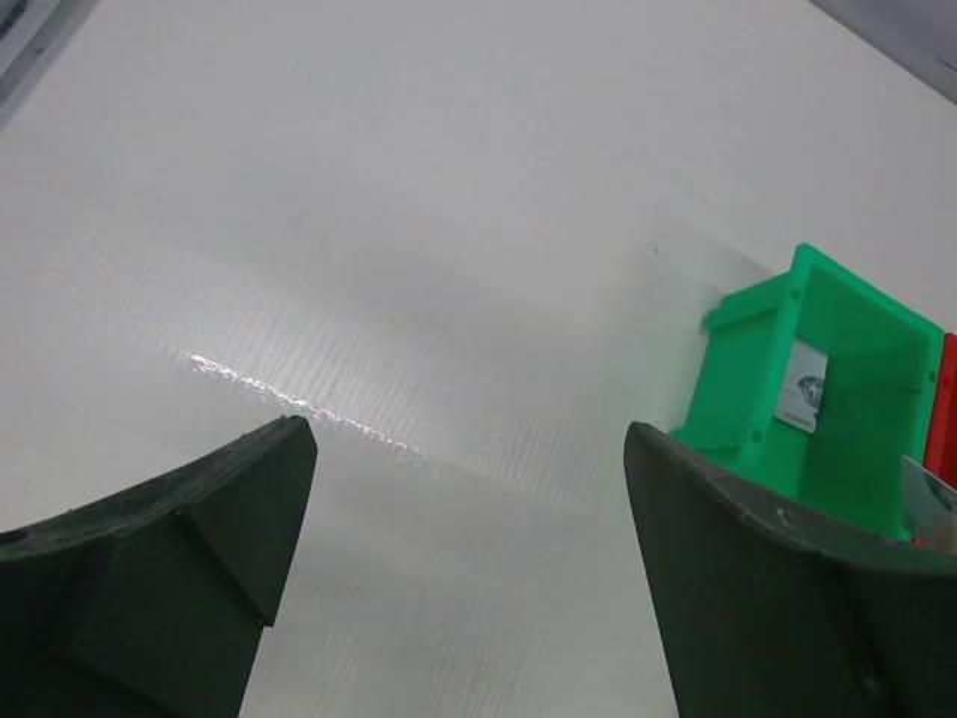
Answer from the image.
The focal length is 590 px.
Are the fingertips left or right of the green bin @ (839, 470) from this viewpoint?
Left.

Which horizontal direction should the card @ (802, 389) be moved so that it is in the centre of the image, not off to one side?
Left.

